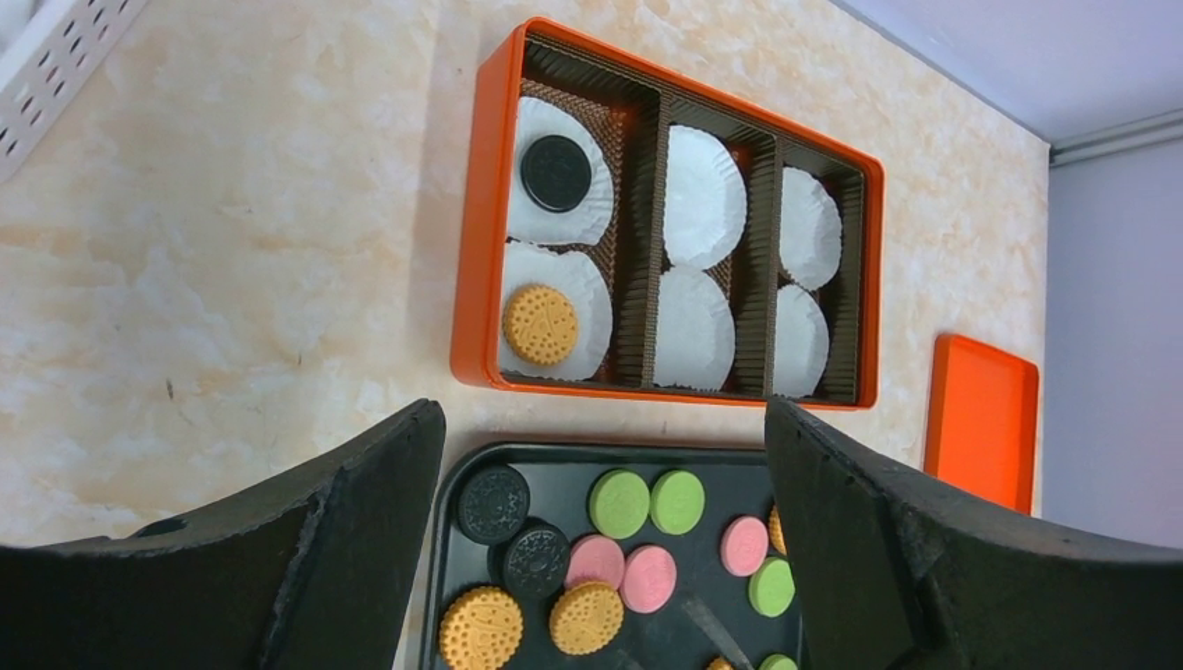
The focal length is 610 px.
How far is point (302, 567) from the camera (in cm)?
8.0
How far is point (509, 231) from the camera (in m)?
0.361
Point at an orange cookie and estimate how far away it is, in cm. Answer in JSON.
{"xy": [540, 321], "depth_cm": 36.4}
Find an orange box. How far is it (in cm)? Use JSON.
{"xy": [548, 59], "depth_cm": 35.3}
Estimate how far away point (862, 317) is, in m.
0.481
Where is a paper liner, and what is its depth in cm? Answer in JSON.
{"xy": [540, 226], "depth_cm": 37.1}
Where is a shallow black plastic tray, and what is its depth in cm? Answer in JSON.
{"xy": [663, 641], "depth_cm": 42.2}
